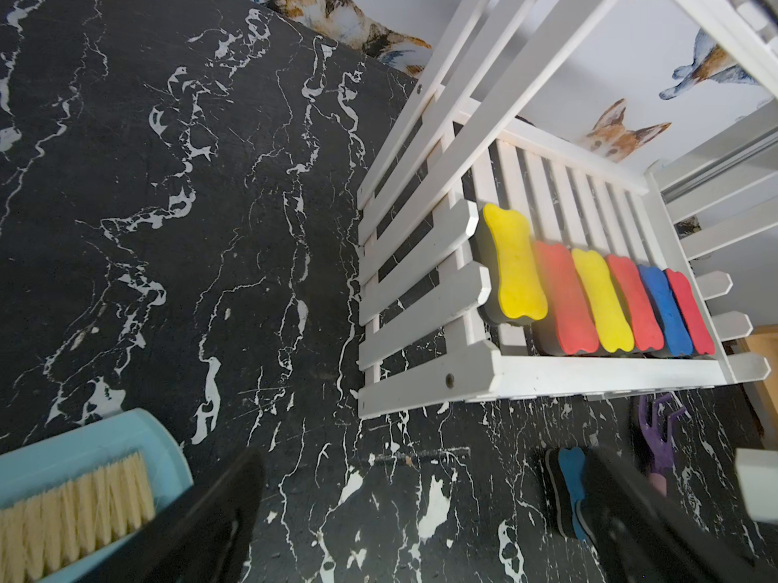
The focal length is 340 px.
- fingertip offset to the dustpan at pixel column 25, row 472: left: 21.2 cm, down: 8.2 cm and forward: 5.3 cm
